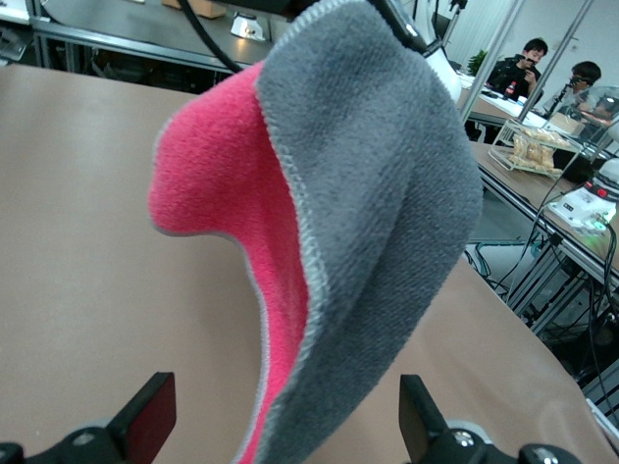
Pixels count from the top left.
Straight-line distance, the spot at pixel (319,189) to the spot at pixel (231,408), in inches? A rough figure will do. Write numbers in words. Answer: eighteen inches
Find the real distance, not the image one, between the spot at pixel (472,315) and the towel at (359,242). [inches] A rough figure will do. Write numbers in words. Answer: twenty-nine inches
The spot at pixel (319,189) is how far from the camera, in inches? A rough figure will do. Write numbers in words. Answer: five inches
Quick one: the spot at pixel (470,449) or the towel at (359,242), which is farther out from the camera? Answer: the towel at (359,242)
Of the spot at pixel (192,170) and the spot at pixel (231,408), which sits deeper in the scene? Answer: the spot at pixel (231,408)
Of the two, the spot at pixel (472,315) and the spot at pixel (105,260), which is closest to the camera? Answer: the spot at pixel (105,260)
depth from camera for the spot at pixel (372,89)
[inches] A rough figure will do. Write numbers in words. Answer: five inches
